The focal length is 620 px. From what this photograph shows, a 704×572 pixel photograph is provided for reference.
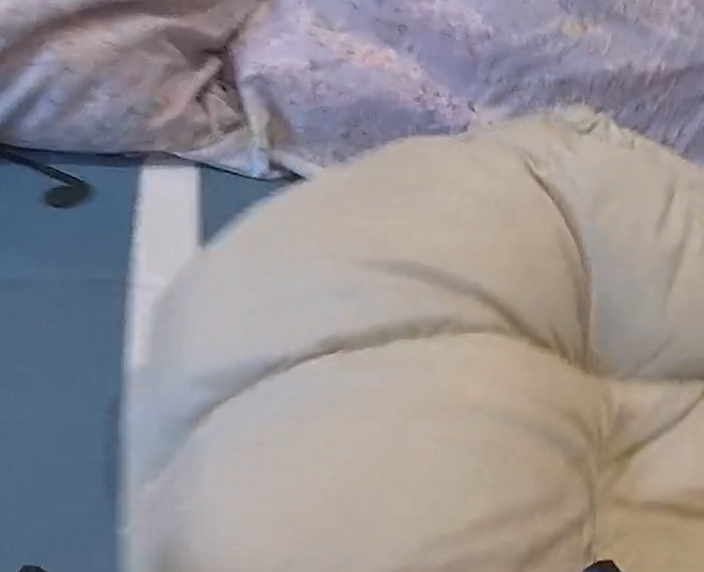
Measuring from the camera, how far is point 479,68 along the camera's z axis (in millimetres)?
302

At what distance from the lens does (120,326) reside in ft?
0.702

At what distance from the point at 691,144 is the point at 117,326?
0.329 metres

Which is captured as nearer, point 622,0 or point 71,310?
point 71,310

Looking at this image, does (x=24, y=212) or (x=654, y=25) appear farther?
(x=654, y=25)

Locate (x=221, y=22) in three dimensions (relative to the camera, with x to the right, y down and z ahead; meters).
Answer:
(-0.064, -0.138, 0.296)

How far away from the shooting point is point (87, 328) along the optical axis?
0.208m

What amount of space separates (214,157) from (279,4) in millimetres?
88

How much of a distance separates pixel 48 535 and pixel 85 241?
0.433ft

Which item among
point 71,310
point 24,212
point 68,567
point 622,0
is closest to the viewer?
point 68,567

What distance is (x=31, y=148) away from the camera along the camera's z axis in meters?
0.274

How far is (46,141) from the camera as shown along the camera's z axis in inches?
10.55

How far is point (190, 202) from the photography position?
282mm

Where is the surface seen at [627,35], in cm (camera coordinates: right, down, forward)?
(14.6, -13.9, 29.1)

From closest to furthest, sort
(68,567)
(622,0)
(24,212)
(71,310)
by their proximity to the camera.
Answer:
(68,567), (71,310), (24,212), (622,0)

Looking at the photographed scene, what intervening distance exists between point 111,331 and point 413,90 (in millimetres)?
188

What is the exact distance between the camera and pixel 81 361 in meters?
0.197

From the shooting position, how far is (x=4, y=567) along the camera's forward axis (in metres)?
0.136

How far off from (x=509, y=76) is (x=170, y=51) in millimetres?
168

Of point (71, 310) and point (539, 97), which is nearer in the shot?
point (71, 310)

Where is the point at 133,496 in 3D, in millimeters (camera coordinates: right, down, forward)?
(-64, 60, 166)

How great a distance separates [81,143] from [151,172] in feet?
0.125

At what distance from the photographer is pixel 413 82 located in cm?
30.3
